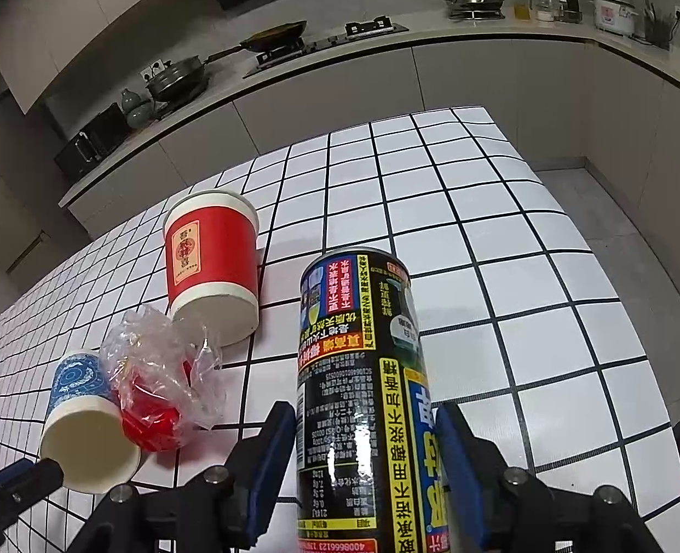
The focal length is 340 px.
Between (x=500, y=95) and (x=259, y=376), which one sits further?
(x=500, y=95)

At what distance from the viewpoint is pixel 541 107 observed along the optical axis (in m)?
1.206

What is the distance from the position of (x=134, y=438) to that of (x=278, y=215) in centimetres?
19.6

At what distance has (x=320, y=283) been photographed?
0.131 meters

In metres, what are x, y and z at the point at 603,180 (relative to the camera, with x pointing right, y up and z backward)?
(1.290, 0.539, -1.251)

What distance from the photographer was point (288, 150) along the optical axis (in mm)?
354

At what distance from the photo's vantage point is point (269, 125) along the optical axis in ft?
4.453

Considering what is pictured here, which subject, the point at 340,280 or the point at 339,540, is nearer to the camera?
the point at 339,540

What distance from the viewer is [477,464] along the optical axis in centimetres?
7.1

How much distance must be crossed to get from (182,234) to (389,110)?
4.467ft

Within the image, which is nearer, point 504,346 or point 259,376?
point 504,346

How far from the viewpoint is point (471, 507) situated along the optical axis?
2.44 inches

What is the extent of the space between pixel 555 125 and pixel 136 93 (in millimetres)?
2284

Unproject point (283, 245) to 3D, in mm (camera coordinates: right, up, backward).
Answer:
(-41, 23, -241)

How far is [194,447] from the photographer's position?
15.5 cm

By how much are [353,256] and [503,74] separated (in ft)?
4.889

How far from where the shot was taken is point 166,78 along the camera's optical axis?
1324mm

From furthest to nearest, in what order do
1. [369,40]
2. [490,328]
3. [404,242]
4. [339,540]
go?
[369,40], [404,242], [490,328], [339,540]

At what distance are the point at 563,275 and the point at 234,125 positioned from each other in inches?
58.75

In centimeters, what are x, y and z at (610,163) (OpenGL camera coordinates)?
(124.2, 59.3, -113.9)

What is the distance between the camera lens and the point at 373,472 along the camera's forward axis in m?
0.081

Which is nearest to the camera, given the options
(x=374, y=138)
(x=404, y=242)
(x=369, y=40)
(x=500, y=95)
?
(x=404, y=242)

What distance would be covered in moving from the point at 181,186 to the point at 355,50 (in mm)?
1048
